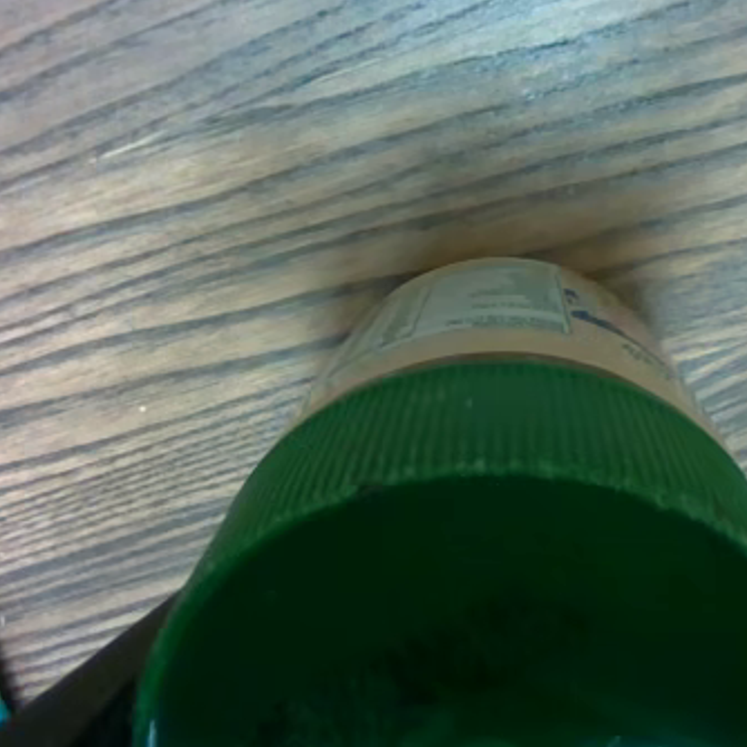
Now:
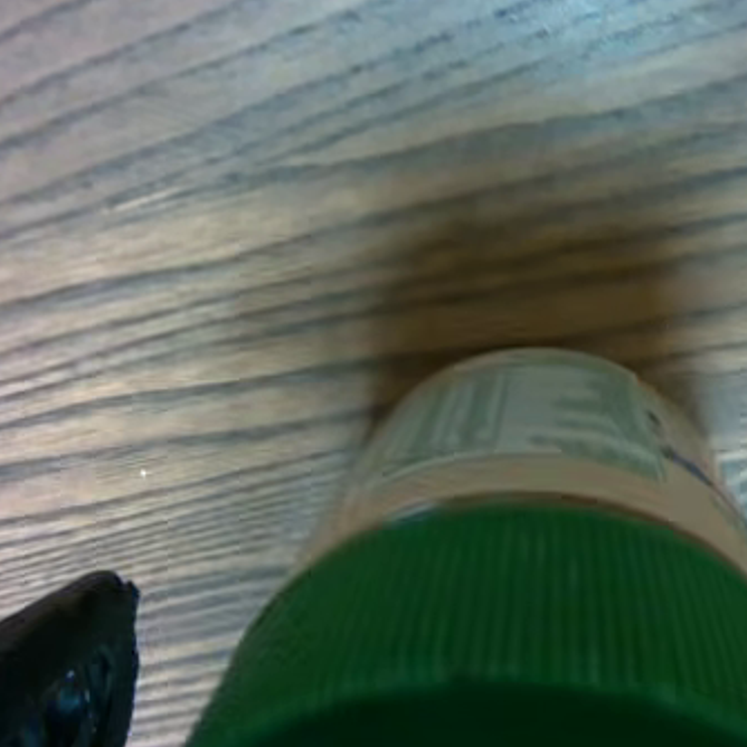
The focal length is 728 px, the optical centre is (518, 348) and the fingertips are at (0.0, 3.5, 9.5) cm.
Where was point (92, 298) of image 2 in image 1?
[85, 242]
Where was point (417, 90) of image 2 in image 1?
[379, 31]
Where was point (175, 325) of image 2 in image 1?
[166, 264]
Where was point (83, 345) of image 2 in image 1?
[79, 288]
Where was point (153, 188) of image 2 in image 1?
[137, 135]
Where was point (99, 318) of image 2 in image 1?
[93, 261]
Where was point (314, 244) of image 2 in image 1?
[291, 180]
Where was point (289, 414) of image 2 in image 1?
[276, 343]
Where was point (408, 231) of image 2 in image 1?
[378, 162]
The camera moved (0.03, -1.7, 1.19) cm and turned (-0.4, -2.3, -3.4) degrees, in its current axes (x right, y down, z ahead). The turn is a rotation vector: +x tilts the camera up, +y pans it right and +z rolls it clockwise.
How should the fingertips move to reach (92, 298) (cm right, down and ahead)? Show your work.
In image 1: (85, 242)
Lens distortion: small
With the camera's turn undone = (85, 242) rotated by (0.4, 2.3, 3.4) degrees = (130, 215)
Shift in y = 215 - 298 = -83 px
Pixels from centre = 215 - 348 = -133 px
Depth = (focal length * move down - pixels from centre * move ahead) / shift = (728 * (-1.7) - (-133) * 1.19) / (-83) = (-1237.6 - (-158.27)) / (-83) = -1079.33 / (-83) = 13.0 cm
Right of the camera = (x - centre x) * depth / focal length = (92 - 518) * 13.0 / 728 = -7.6 cm
Down from the camera = (y - centre y) * depth / focal length = (298 - 348) * 13.0 / 728 = -0.9 cm
From the fingertips = (right, down, depth) - fingertips = (-7.6, -0.9, 13.0) - (0.0, 3.5, 9.5) = (-7.6, -4.4, 3.5) cm
Between the fingers? no
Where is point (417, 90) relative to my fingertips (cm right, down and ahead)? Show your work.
In image 1: (379, 31)
Lens distortion: small
With the camera's turn undone = (379, 31) rotated by (0.4, 2.3, 3.4) degrees = (428, 20)
Shift in y = 20 - 90 = -70 px
Pixels from centre = 20 - 348 = -328 px
Depth = (focal length * move down - pixels from centre * move ahead) / shift = (728 * (-1.7) - (-328) * 1.19) / (-70) = (-1237.6 - (-390.32)) / (-70) = -847.28 / (-70) = 12.1 cm
Right of the camera = (x - centre x) * depth / focal length = (417 - 518) * 12.1 / 728 = -1.7 cm
Down from the camera = (y - centre y) * depth / focal length = (90 - 348) * 12.1 / 728 = -4.3 cm
From the fingertips = (right, down, depth) - fingertips = (-1.7, -4.3, 12.1) - (0.0, 3.5, 9.5) = (-1.7, -7.8, 2.6) cm
Between the fingers? no
